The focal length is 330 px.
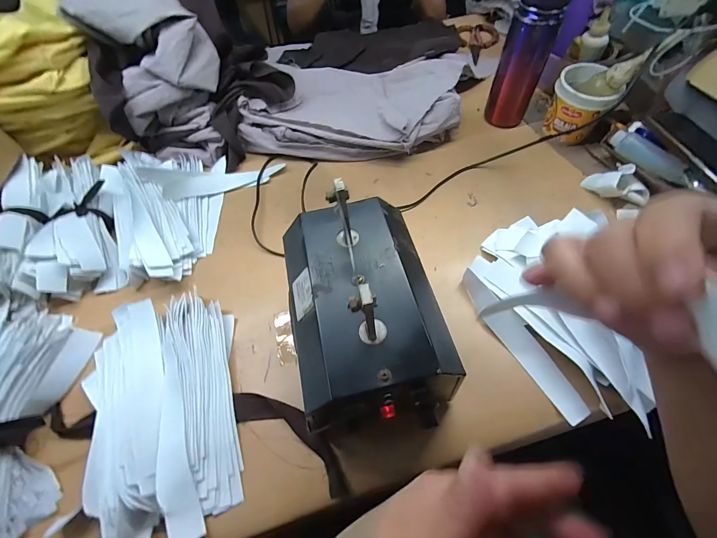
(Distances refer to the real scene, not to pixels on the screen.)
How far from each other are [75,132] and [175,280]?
1.201 feet

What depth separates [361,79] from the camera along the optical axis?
25.57 inches

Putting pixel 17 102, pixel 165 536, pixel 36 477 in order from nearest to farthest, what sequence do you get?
1. pixel 165 536
2. pixel 36 477
3. pixel 17 102

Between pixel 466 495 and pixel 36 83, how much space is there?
0.698m

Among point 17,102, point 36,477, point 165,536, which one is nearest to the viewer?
point 165,536

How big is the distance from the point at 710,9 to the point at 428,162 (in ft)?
1.476

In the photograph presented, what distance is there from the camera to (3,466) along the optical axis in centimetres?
32.5

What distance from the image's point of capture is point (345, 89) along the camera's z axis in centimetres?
64.7

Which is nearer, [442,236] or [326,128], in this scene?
[442,236]

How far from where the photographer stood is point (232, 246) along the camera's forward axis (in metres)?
0.508

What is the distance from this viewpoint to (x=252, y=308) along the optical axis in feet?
1.472

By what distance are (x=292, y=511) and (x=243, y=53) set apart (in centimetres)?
65.9

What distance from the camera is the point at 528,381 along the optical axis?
37.3 cm

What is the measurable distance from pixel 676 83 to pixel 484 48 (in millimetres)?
406

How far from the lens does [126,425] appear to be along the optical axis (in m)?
0.347

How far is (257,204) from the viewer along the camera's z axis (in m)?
0.539

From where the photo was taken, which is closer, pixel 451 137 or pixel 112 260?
pixel 112 260

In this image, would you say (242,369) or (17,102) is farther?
(17,102)

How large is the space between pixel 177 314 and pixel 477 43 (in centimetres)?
86.0

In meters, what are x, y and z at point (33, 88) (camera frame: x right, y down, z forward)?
(-0.463, -0.257, 0.464)

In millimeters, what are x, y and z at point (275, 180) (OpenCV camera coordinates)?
(-145, -155, 567)

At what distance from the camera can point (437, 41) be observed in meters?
0.654

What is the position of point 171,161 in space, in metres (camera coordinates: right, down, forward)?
(-0.328, -0.188, 0.571)
